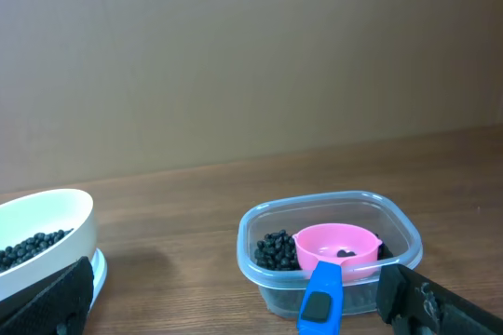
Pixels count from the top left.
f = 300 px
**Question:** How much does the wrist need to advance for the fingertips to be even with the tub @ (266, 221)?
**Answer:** Around 20.7cm

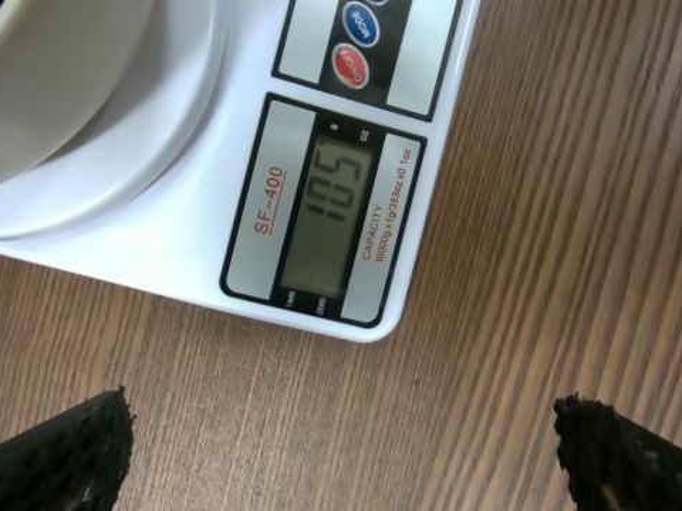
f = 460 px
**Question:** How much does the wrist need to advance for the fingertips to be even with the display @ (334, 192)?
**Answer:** Around 7.7cm

